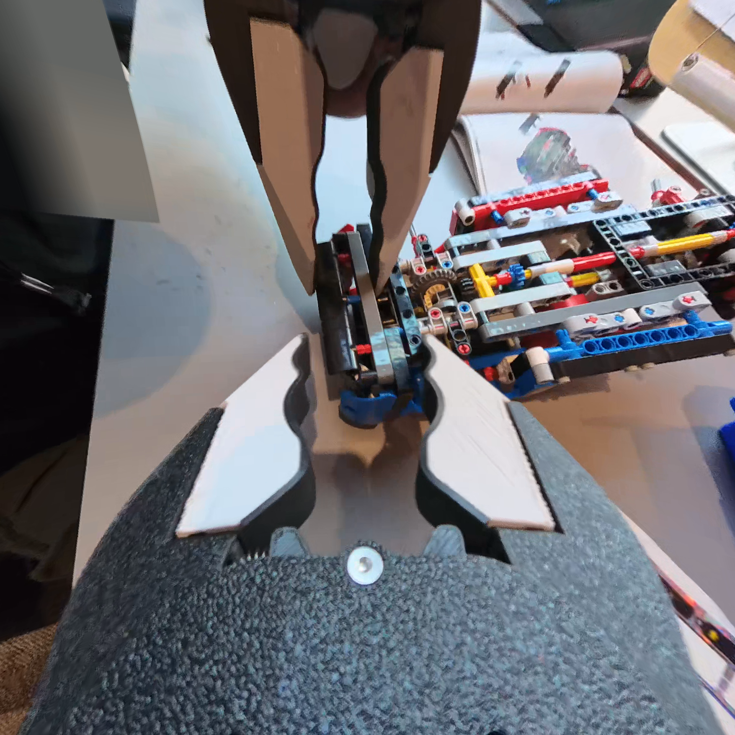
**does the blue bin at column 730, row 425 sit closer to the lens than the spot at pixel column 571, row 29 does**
Yep

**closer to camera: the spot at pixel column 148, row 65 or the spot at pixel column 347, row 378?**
The spot at pixel column 347, row 378

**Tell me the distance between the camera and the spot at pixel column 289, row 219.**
13.9 cm

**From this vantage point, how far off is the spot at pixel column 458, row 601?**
4.7 cm

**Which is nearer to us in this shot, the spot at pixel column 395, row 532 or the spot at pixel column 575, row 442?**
The spot at pixel column 395, row 532

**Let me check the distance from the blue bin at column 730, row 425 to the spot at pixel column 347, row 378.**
25.0 cm

